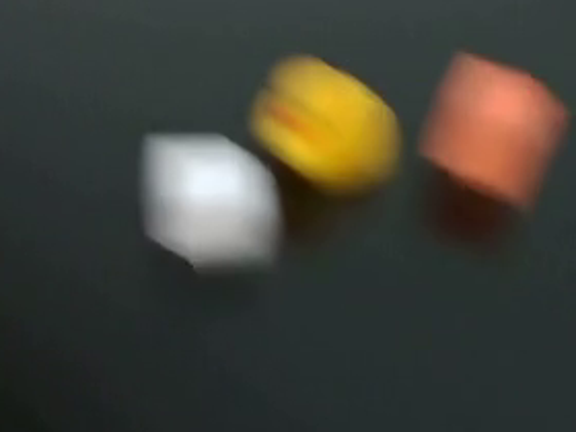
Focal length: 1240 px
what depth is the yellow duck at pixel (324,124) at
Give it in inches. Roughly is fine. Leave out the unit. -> 19
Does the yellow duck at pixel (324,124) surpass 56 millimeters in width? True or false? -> False
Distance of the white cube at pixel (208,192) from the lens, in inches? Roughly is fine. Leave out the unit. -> 17
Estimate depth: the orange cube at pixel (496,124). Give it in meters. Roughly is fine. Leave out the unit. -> 0.48
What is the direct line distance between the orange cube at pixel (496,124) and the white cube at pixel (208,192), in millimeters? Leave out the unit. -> 119
